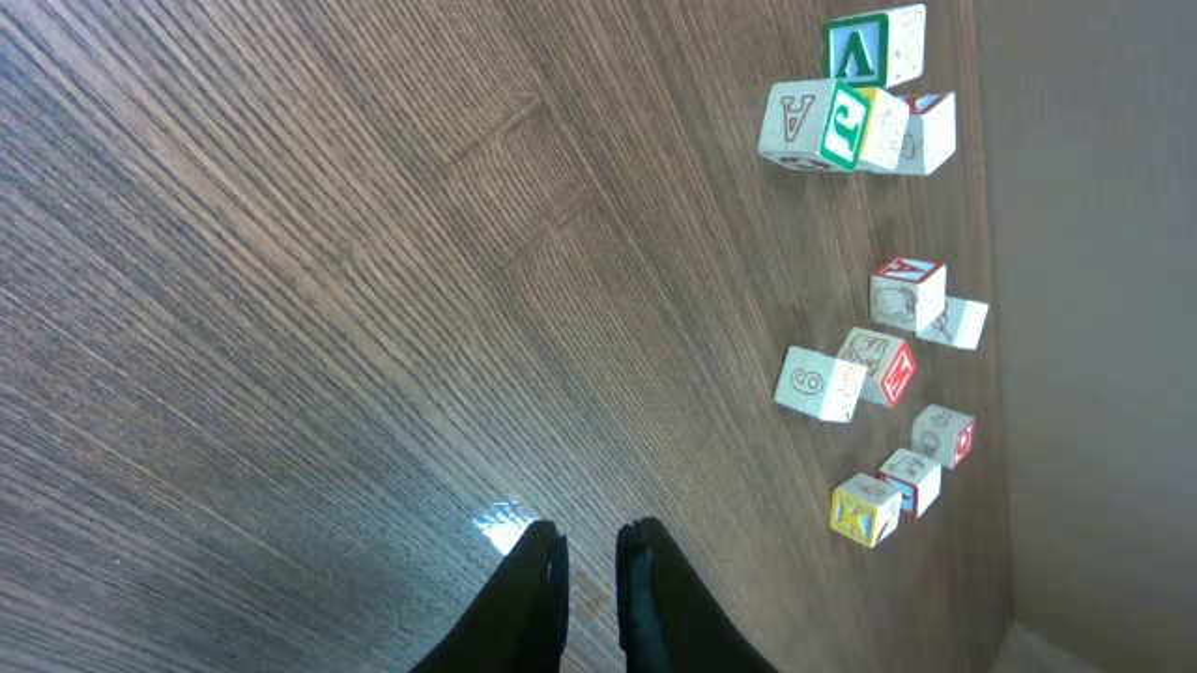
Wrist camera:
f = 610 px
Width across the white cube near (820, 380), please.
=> ~3.8 cm
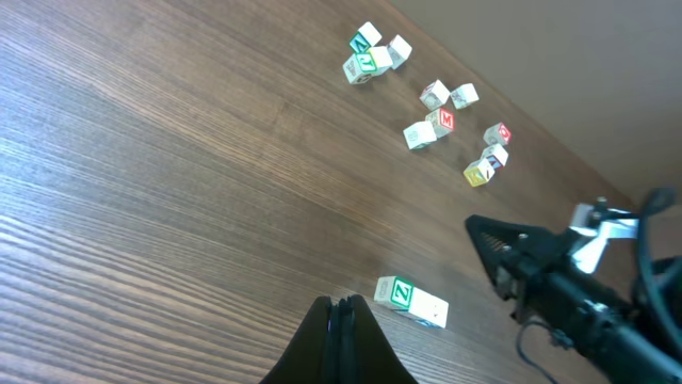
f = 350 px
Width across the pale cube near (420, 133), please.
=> ~3.8 cm
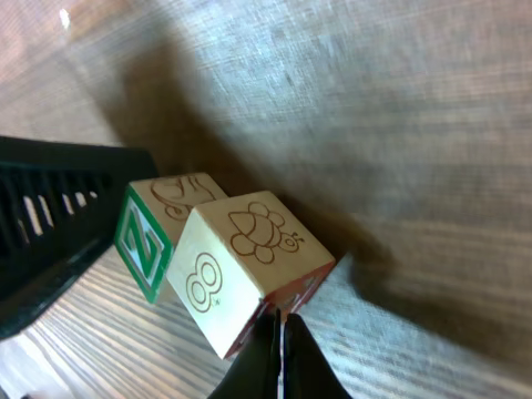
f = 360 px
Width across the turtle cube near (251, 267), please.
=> ~4.0 cm
